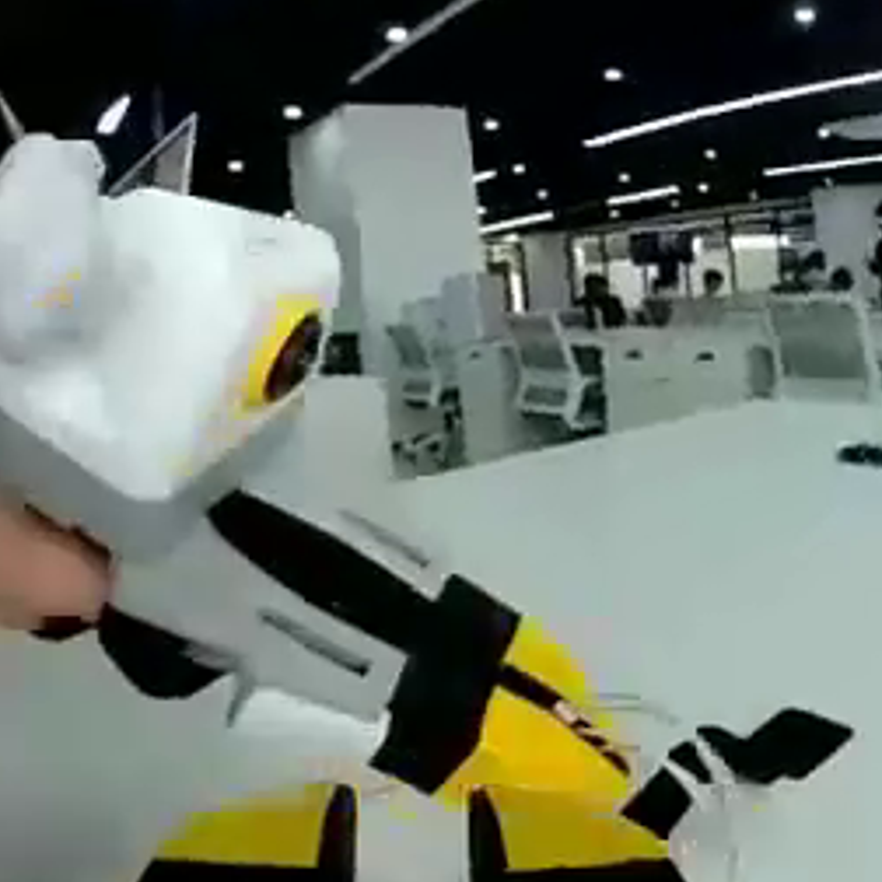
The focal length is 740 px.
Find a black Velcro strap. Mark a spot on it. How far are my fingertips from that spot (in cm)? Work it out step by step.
Where the fingertips would meet: pixel (471, 774), depth ~ 12.8 cm
Black Velcro strap: pixel (453, 670), depth ~ 17.4 cm
Ahead = object depth - fingertip depth = 17.4 - 12.8 = 4.6 cm
Right of the fingertips ~ -0.1 cm
Down from the fingertips ~ -0.8 cm
Straight-line distance = sqrt(ahead**2 + right**2 + down**2) = sqrt(4.6**2 + (-0.1)**2 + (-0.8)**2) = 4.7 cm
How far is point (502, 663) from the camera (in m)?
0.181
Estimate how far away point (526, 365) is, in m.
3.662
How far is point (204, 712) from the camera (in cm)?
34.3
